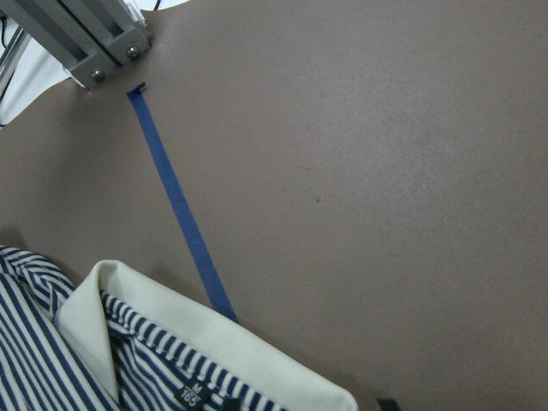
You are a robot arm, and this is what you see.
Which is at a greater distance from the camera, the spot at x=352, y=382 or the spot at x=130, y=358?
Answer: The spot at x=130, y=358.
What is the distance between the camera and the spot at x=181, y=361? Roughly is fine.
Answer: 20cm.
Is the separation between the spot at x=394, y=169 and the camera under 10cm?
Answer: No.
I'd like the distance from the camera to the spot at x=133, y=281. Roughly is fine.
Answer: 23cm.
Not the pixel distance, the real one: how far is the spot at x=130, y=358 from the spot at x=394, y=169? Roughly is fine.
Answer: 18cm.
